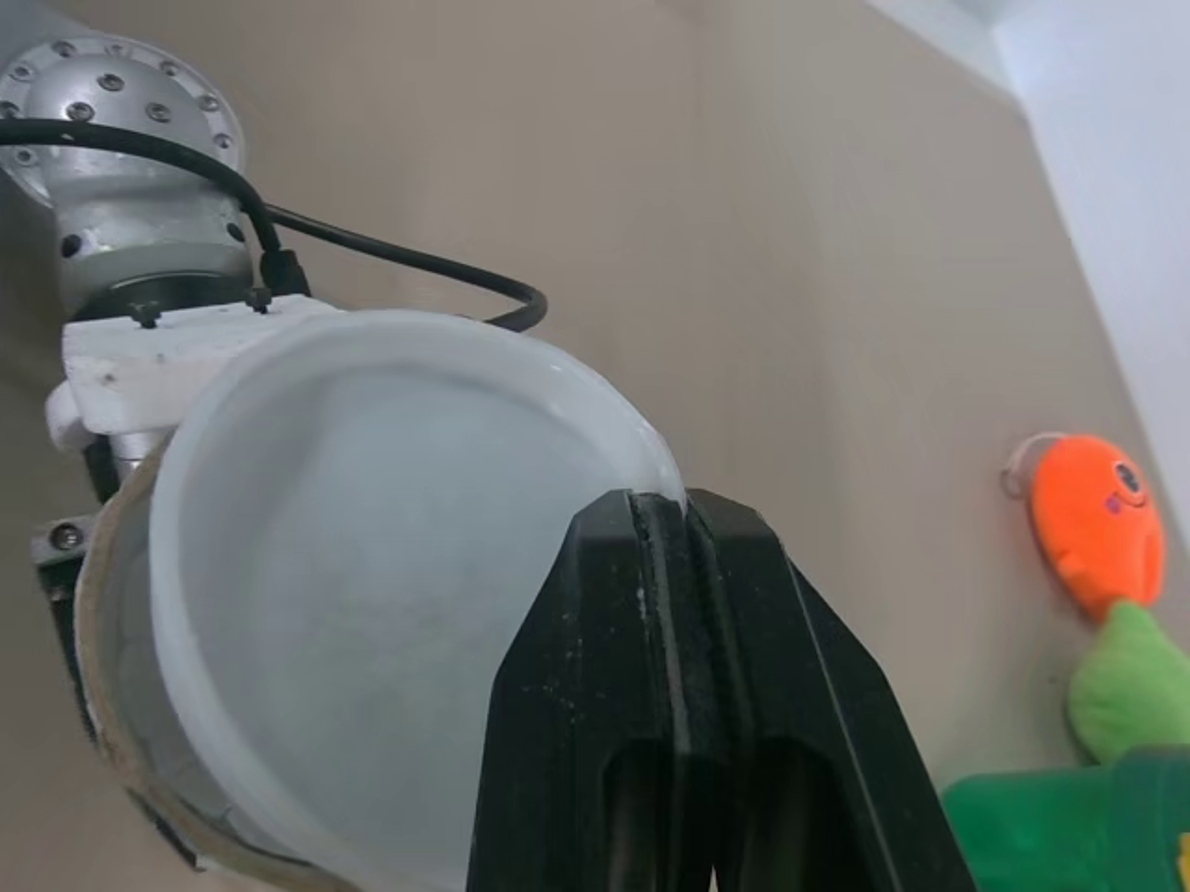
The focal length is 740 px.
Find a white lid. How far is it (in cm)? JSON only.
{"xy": [374, 484], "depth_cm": 10.0}
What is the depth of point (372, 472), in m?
0.100
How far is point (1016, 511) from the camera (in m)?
0.419
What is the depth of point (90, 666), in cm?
7.8
